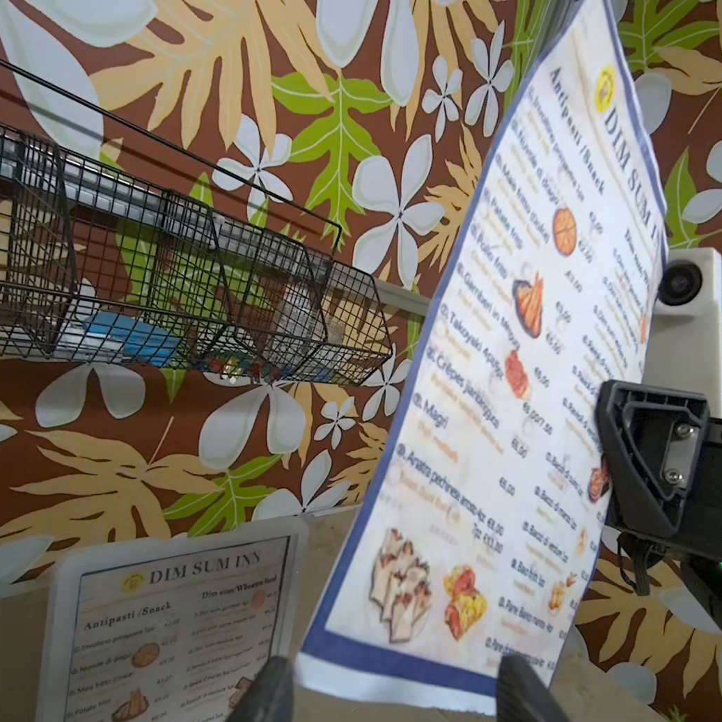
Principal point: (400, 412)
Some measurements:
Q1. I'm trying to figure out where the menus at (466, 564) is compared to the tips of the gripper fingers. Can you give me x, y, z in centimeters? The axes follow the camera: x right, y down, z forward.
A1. [1.9, -0.9, 4.0]

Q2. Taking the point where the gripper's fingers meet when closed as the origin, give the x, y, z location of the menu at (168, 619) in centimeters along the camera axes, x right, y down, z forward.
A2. [-14.9, 7.4, 20.5]

